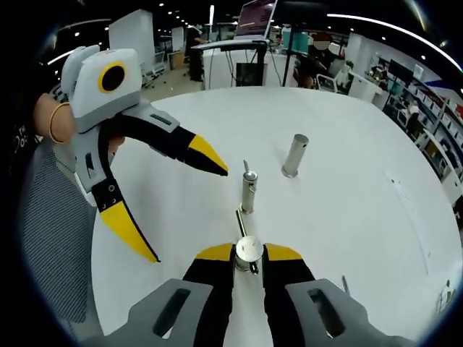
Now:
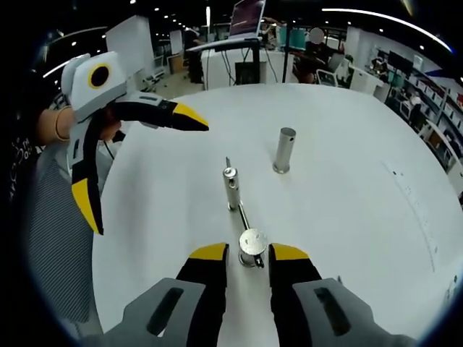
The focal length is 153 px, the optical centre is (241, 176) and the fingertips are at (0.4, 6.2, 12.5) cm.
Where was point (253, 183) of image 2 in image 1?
[263, 186]
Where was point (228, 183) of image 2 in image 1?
[248, 186]
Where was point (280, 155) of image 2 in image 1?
[290, 159]
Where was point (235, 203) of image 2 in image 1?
[248, 205]
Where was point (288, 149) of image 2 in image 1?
[299, 154]
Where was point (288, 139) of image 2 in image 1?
[301, 145]
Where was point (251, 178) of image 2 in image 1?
[262, 181]
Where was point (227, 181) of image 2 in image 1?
[246, 184]
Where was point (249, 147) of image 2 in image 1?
[257, 150]
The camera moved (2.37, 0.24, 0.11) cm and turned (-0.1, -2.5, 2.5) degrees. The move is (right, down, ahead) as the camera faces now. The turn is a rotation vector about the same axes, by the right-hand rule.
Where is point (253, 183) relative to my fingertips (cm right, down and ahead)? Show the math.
Match in image 1: (263, 186)
Lens distortion: small
Without the rotation = (263, 186) rotated by (0.1, 2.5, -2.5) degrees = (270, 185)
Disparity in x = 270 - 253 = 17 px
Pixels from centre = 270 - 241 = 29 px
Depth = (focal length × move right - pixels from centre × move ahead) / disparity = (153 × 2.37 - 29 × 0.11) / 17 = (362.61 - 3.19) / 17 = 359.42 / 17 = 21.1 cm
Right of the camera = (x - centre x) × depth / focal length = (253 - 241) × 21.1 / 153 = 1.7 cm
Down from the camera = (y - centre y) × depth / focal length = (183 - 176) × 21.1 / 153 = 1.0 cm
From the fingertips = (right, down, depth) - fingertips = (1.7, 1.0, 21.1) - (0.4, 6.2, 12.5) = (1.3, -5.2, 8.6) cm
Is that point where the fingertips would close? no
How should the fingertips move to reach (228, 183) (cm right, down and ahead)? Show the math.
Match in image 1: (248, 186)
Lens distortion: small
Without the rotation = (248, 186) rotated by (0.1, 2.5, -2.5) degrees = (255, 185)
Disparity in x = 255 - 228 = 27 px
Pixels from centre = 255 - 241 = 14 px
Depth = (focal length × move right - pixels from centre × move ahead) / disparity = (153 × 2.37 - 14 × 0.11) / 27 = (362.61 - 1.54) / 27 = 361.07 / 27 = 13.4 cm
Right of the camera = (x - centre x) × depth / focal length = (228 - 241) × 13.4 / 153 = -1.1 cm
Down from the camera = (y - centre y) × depth / focal length = (183 - 176) × 13.4 / 153 = 0.6 cm
From the fingertips = (right, down, depth) - fingertips = (-1.1, 0.6, 13.4) - (0.4, 6.2, 12.5) = (-1.5, -5.6, 0.9) cm
Is that point where the fingertips would close? no
